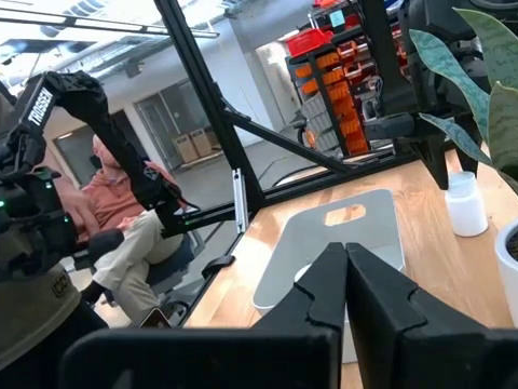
the small bottle at pixel (463, 200) longest visible dimension ... 78 mm
